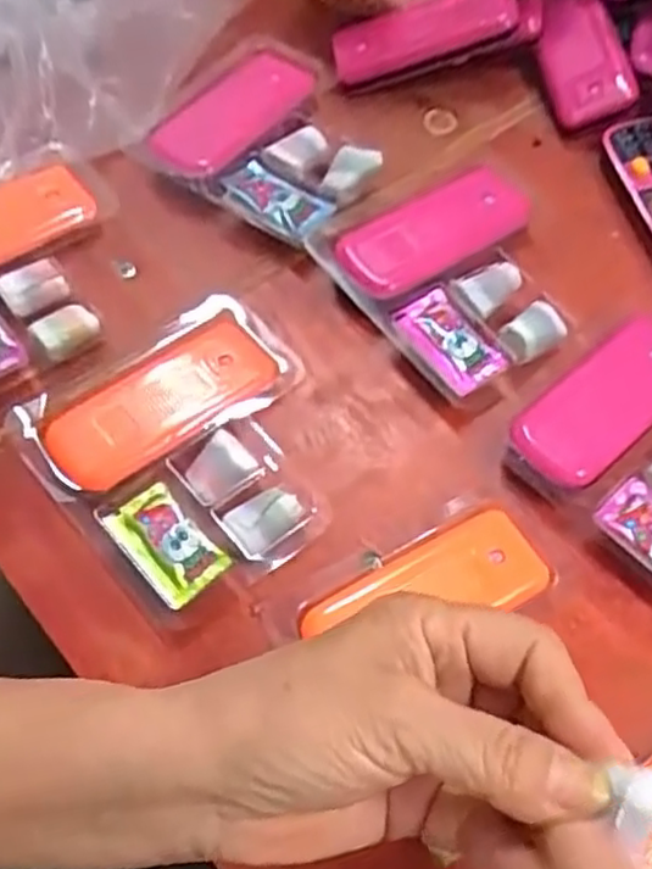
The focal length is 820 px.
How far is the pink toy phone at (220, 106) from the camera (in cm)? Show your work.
Edges: (162, 168), (301, 64)
True span across the line of sight ~ 9.5 cm
Apparent span = sqrt((301 - 162)**2 + (168 - 64)**2) = 174 px
Depth = focal length * true span / apparent span = 820 * 9.5 / 174 = 44.8 cm
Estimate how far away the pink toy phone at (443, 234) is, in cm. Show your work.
Edges: (348, 275), (520, 191)
True span across the line of sight ~ 9.9 cm
Apparent span = sqrt((520 - 348)**2 + (275 - 191)**2) = 191 px
Depth = focal length * true span / apparent span = 820 * 9.9 / 191 = 42.5 cm
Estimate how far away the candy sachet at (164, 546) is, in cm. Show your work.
Edges: (128, 500), (204, 589)
True span across the line of sight ~ 5.0 cm
Apparent span = sqrt((204 - 128)**2 + (589 - 500)**2) = 117 px
Depth = focal length * true span / apparent span = 820 * 5.0 / 117 = 35.0 cm
